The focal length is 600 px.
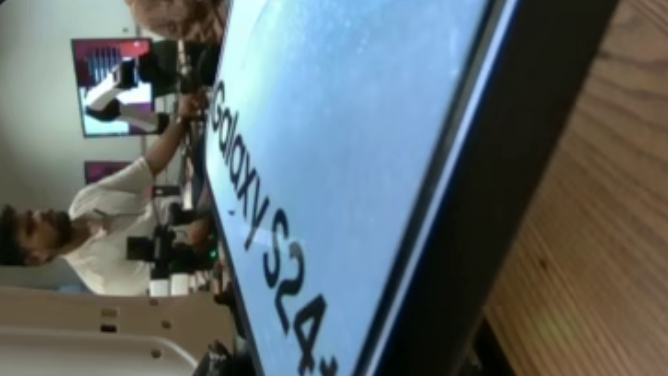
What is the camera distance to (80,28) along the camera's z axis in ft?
10.943

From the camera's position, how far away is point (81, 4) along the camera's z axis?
3311 mm

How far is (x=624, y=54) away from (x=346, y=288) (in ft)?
0.852

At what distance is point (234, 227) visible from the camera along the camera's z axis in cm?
8.3

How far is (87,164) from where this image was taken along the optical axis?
11.426 ft

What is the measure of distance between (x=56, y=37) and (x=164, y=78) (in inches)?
40.41

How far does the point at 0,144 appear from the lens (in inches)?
134.70

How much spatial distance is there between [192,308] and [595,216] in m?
0.210

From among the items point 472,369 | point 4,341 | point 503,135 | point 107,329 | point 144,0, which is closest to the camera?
point 503,135

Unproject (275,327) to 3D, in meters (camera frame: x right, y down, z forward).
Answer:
(-0.006, 0.015, 0.064)

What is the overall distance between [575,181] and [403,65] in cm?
28.1

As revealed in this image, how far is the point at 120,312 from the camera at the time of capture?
1.006 ft

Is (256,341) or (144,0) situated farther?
(144,0)

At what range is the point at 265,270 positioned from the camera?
0.222ft

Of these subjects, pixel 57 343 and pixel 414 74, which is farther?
pixel 57 343

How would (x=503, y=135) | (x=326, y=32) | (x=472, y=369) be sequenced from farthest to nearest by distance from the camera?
1. (x=472, y=369)
2. (x=326, y=32)
3. (x=503, y=135)

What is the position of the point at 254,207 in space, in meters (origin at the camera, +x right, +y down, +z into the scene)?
(-0.010, 0.002, 0.075)

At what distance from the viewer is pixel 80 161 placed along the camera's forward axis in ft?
11.414

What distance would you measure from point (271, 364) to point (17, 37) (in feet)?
12.588

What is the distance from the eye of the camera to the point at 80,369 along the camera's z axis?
278 mm

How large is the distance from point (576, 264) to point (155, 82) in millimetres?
2744

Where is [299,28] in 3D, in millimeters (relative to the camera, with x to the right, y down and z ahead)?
(-4, -18, 65)

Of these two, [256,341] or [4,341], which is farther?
[4,341]
